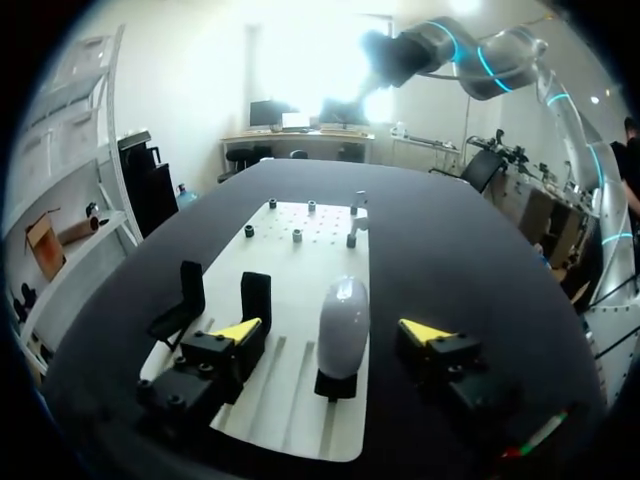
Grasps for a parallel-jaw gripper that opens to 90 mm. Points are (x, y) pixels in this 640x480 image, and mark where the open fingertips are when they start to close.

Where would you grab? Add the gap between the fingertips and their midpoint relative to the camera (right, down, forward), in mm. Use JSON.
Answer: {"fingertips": [[298, 343], [383, 350]], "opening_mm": 46, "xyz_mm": [6, 55, 101]}

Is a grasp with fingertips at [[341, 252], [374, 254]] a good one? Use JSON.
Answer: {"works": false, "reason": "misses"}

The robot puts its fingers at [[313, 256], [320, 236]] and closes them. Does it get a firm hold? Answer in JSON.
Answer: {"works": false, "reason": "misses"}

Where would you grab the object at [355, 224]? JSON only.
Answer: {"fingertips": [[326, 239], [385, 241]]}

